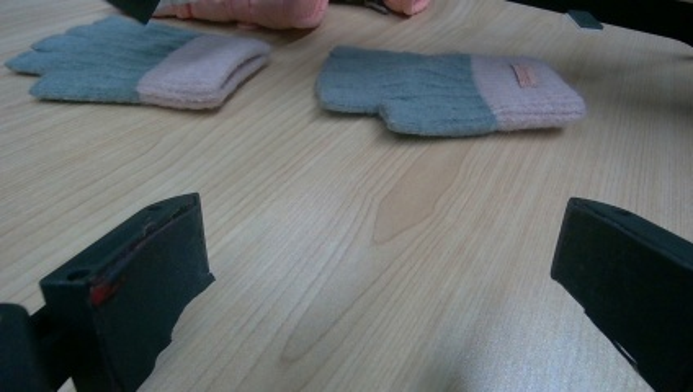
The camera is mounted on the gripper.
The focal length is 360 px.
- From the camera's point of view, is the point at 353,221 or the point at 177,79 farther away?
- the point at 177,79
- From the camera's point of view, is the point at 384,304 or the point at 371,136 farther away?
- the point at 371,136
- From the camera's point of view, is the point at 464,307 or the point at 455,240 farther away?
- the point at 455,240
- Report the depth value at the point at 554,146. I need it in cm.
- roughly 20.5 cm
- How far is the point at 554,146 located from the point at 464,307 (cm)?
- roughly 12.8 cm
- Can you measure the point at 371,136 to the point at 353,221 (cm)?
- roughly 6.5 cm
